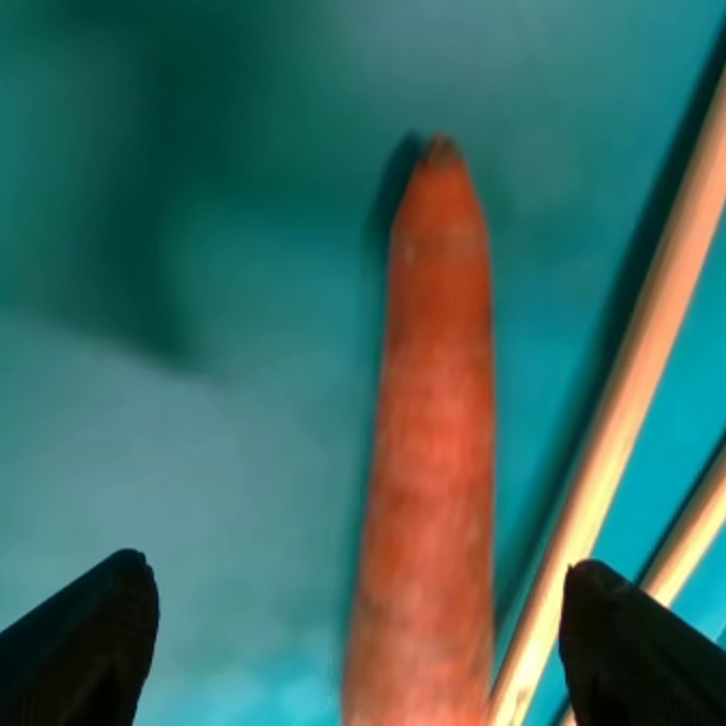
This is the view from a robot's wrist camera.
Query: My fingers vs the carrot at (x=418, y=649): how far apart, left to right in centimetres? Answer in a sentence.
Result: Centering the tool tip on the carrot calls for a sideways translation of 1.1 cm right.
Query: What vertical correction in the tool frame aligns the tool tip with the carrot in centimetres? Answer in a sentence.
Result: In the gripper's frame, the carrot sits relative to its pointing line, up or down, at 2.9 cm down.
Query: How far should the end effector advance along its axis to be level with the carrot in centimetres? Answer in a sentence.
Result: The gripper's remaining advance to be level with the carrot is 1.4 cm.
